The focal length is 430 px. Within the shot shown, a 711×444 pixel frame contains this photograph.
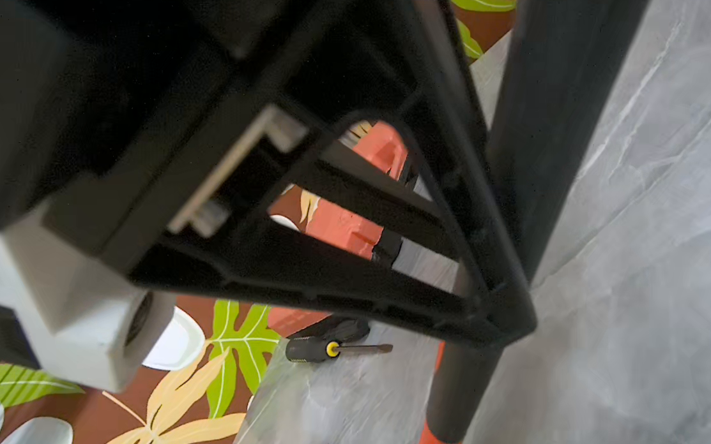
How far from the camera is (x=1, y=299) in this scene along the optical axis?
0.352 feet

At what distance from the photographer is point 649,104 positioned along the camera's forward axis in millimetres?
237

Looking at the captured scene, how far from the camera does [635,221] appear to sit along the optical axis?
0.204 m

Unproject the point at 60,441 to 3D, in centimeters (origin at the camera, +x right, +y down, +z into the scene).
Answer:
(-33.4, 23.8, 54.8)

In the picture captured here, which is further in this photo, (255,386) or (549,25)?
(255,386)

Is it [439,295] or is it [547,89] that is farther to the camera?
[439,295]

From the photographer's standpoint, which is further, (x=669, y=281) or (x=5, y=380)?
(x=5, y=380)

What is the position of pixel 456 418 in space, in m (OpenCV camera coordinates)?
(0.030, 0.054, 0.121)

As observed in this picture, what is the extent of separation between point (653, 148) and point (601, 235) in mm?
54

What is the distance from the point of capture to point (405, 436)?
280mm

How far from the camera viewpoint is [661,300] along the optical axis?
0.560 ft

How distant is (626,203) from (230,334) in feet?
1.912

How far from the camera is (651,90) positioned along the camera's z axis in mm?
241

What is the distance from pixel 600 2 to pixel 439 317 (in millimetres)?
60

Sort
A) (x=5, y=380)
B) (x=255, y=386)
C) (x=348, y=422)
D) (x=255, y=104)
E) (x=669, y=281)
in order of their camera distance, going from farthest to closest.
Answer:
(x=255, y=386) > (x=5, y=380) > (x=348, y=422) > (x=669, y=281) > (x=255, y=104)

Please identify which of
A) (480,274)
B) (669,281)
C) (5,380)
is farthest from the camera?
(5,380)

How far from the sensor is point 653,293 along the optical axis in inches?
6.91

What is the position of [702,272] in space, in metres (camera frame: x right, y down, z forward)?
(0.146, 0.020, 0.160)

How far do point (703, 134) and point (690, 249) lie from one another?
63 mm

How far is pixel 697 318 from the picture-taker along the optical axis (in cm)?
15.3

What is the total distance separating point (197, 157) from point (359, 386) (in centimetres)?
34.7

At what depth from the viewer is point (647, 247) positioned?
0.622 ft
